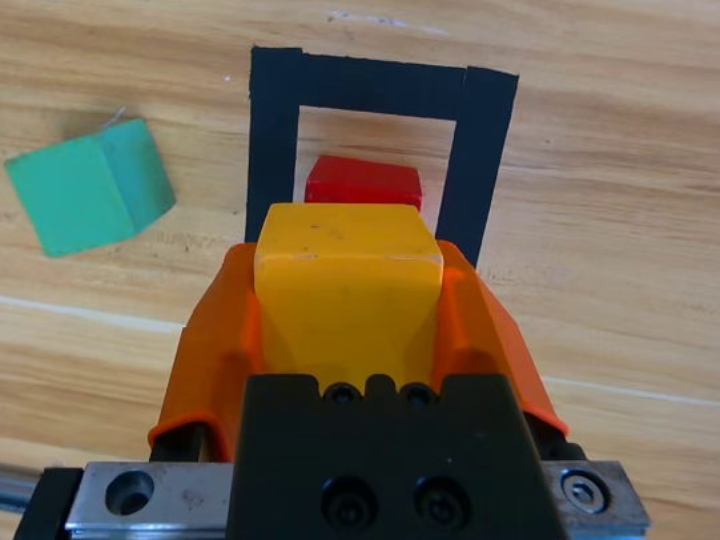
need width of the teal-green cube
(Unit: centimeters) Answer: 5.4 centimetres
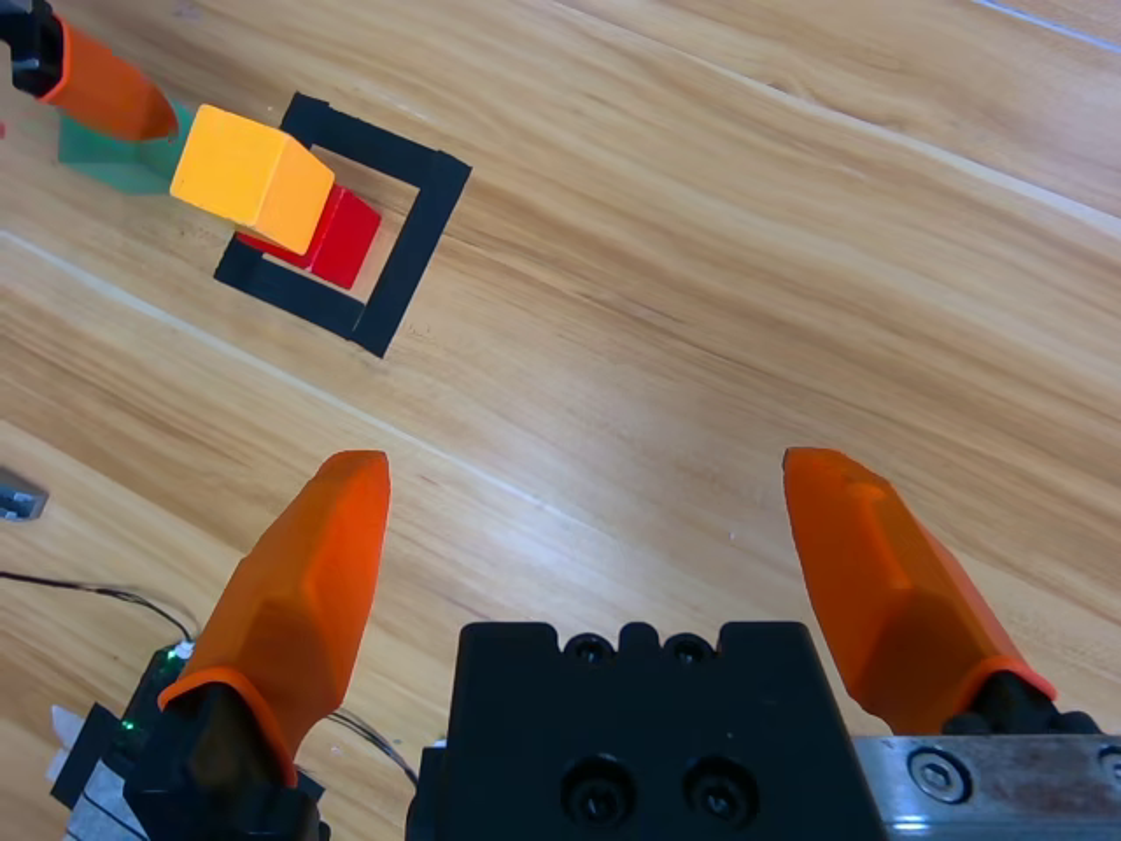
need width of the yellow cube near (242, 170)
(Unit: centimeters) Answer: 3.8 centimetres
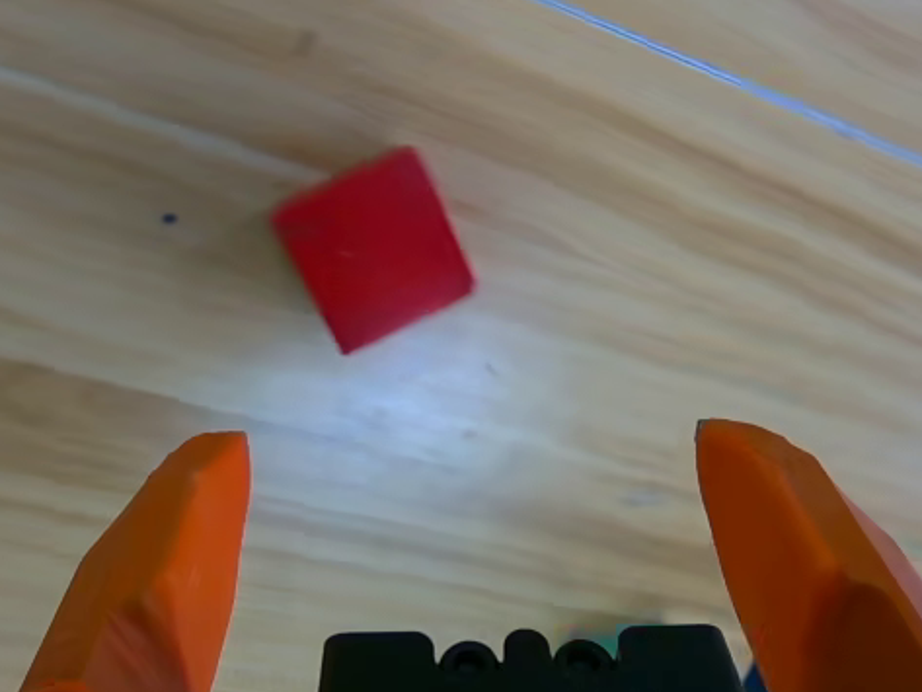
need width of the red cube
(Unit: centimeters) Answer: 3.9 centimetres
